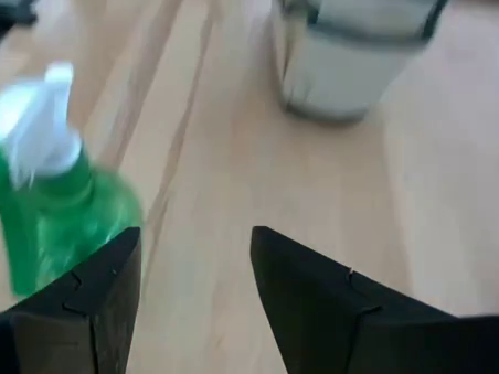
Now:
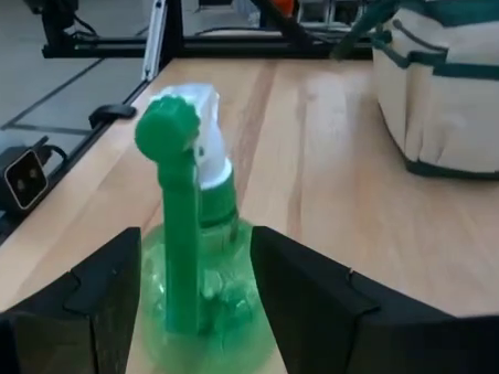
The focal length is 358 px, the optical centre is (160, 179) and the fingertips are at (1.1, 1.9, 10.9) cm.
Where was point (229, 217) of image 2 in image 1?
[86, 182]
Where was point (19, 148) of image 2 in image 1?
out of view
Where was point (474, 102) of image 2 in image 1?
[332, 60]
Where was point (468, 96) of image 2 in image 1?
[328, 54]
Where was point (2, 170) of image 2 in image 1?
out of view
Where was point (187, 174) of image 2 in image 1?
[11, 204]
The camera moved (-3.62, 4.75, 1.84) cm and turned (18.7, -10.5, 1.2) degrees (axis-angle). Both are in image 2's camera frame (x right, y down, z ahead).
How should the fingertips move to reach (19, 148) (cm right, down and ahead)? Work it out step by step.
In image 1: out of view, so can't triangulate
Depth by eye ~ 32.4 cm
Right of the camera ~ -12.9 cm
Down from the camera ~ -2.9 cm
From the fingertips = (right, down, depth) - fingertips = (-12.9, -2.9, 32.4) - (1.1, 1.9, 10.9) = (-14.0, -4.8, 21.5) cm
Between the fingers? no
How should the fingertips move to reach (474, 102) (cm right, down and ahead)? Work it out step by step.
In image 1: (332, 60)
Lens distortion: small
Corrected for the turn = (332, 60) rotated by (-18.7, 10.5, -1.2) degrees = (407, 171)
Parallax in y = 171 - 102 = 69 px
Pixels from centre = 171 - 179 = -8 px
Depth = (focal length * move down - pixels from centre * move ahead) / parallax = (358 * 4.75 - (-8) * 1.84) / 69 = (1700.5 - (-14.72)) / 69 = 1715.22 / 69 = 24.9 cm
Right of the camera ~ 22.2 cm
Down from the camera ~ -5.5 cm
From the fingertips = (right, down, depth) - fingertips = (22.2, -5.5, 24.9) - (1.1, 1.9, 10.9) = (21.1, -7.4, 14.0) cm
Between the fingers? no
